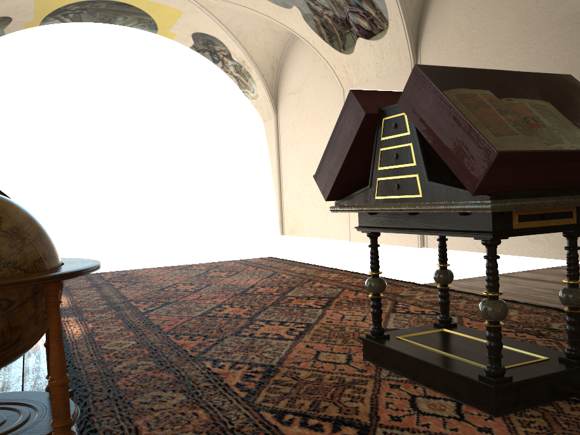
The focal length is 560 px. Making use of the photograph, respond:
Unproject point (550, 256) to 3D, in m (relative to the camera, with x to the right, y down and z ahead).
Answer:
(4.55, 0.68, 9.90)

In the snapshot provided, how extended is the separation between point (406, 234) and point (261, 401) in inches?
412

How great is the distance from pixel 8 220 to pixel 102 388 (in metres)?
1.72

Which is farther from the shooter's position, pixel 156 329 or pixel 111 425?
pixel 156 329

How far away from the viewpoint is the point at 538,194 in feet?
9.74

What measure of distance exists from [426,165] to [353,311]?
9.91 feet

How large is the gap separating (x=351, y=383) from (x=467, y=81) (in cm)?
201

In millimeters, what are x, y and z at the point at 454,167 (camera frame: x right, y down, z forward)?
(847, -257, 2920)

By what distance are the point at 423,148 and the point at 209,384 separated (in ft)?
6.87

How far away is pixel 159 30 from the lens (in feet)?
63.7

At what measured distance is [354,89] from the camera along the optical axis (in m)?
3.80

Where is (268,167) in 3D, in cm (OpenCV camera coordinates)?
(-79, -184, 2081)

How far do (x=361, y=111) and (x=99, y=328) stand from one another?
12.1 ft

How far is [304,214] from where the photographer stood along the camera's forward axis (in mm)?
18509

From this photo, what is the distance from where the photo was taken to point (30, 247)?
8.36 feet

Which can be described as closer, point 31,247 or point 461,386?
point 31,247

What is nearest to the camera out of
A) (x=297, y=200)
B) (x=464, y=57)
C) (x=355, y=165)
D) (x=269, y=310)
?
(x=355, y=165)

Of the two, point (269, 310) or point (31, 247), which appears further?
point (269, 310)

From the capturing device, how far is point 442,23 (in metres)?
12.1

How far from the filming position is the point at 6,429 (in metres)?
2.61

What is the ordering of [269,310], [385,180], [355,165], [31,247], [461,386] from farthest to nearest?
1. [269,310]
2. [355,165]
3. [385,180]
4. [461,386]
5. [31,247]

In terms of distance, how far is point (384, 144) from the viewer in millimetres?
3637

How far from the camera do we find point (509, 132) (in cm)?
284
